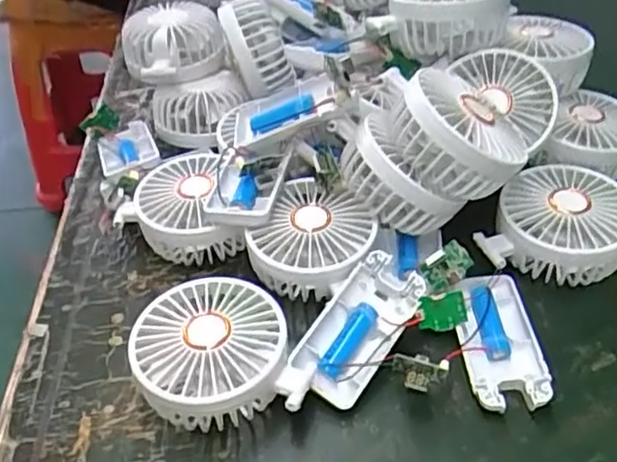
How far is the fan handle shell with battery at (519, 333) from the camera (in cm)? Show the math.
Edge pixels: (490, 275), (529, 411)
Real size ≈ 8.5 cm
Size in pixels = √((529 - 490)² + (411 - 275)²) = 141 px
Focal length ≈ 650 px
Distance from the camera = focal length · real size / size in pixels = 650 · 8.5 / 141 = 39.2 cm
